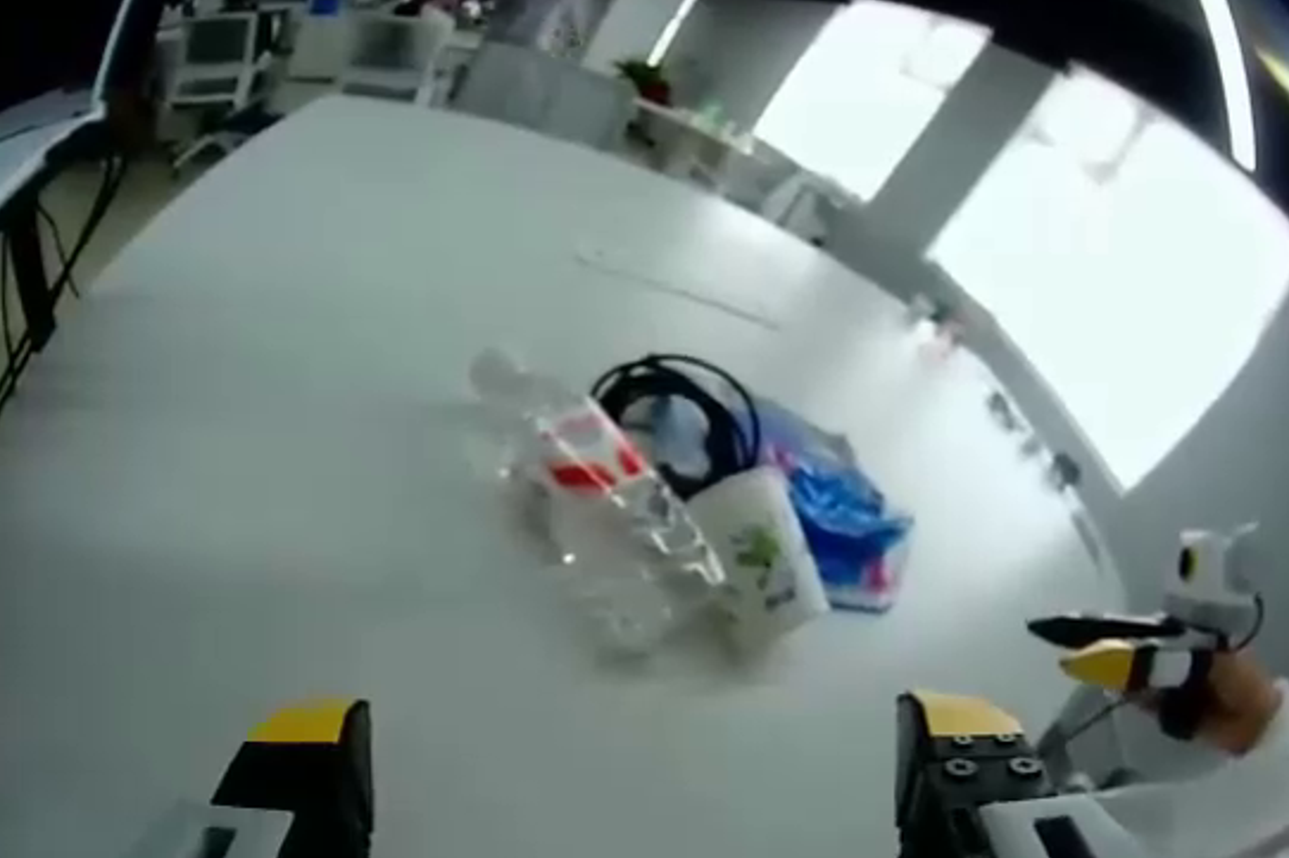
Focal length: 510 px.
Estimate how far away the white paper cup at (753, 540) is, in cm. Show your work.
Physical span ≈ 8.3 cm
Edge pixels: (732, 476), (785, 634)
Span in the image = √((785 - 732)² + (634 - 476)²) = 167 px
Depth = focal length · physical span / span in the image = 510 · 8.3 / 167 = 25.3 cm
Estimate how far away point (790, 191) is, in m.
2.56
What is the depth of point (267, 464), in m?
0.21
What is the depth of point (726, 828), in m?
0.20
